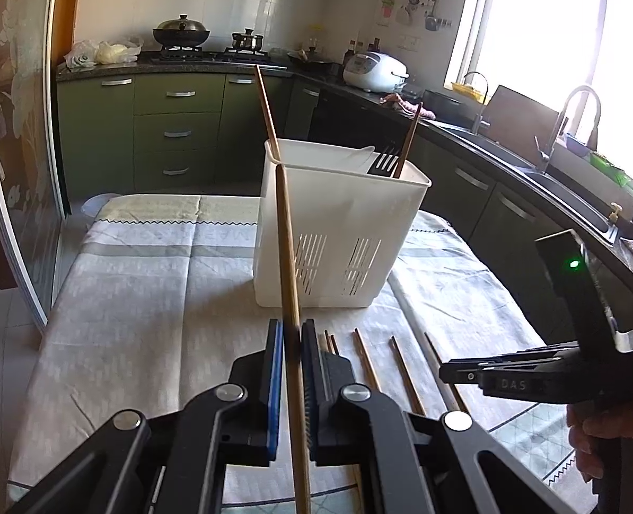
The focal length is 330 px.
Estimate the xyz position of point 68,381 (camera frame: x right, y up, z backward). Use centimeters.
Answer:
(-20.4, -10.7, -19.9)

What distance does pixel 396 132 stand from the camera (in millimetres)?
1140

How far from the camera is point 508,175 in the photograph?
811 millimetres

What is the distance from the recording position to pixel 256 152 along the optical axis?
6.017 ft

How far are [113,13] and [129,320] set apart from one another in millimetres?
2036

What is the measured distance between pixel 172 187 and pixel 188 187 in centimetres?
9.5

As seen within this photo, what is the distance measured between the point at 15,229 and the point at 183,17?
1.422 metres

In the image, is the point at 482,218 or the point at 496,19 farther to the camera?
the point at 496,19

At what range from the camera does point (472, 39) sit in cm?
132.0

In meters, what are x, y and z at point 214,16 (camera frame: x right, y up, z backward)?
(-0.615, 1.534, -1.583)

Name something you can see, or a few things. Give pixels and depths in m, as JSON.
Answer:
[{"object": "rice cooker", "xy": [375, 70], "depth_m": 1.373}, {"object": "cloth-covered table", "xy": [144, 285], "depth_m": 0.309}, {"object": "sink", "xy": [566, 193], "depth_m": 0.961}, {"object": "black fork", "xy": [386, 162], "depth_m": 0.308}, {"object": "wooden chopstick", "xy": [288, 242], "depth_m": 0.143}, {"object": "white plastic utensil holder", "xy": [335, 232], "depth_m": 0.281}]

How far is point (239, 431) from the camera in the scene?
6.7 cm

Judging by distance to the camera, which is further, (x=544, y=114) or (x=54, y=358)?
(x=544, y=114)

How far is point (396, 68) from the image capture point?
1.423m

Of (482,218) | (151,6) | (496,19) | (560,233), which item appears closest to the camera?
(560,233)

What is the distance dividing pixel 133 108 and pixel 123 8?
78.8 centimetres

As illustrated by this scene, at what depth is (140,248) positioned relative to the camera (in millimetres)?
352

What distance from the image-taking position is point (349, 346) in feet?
1.025
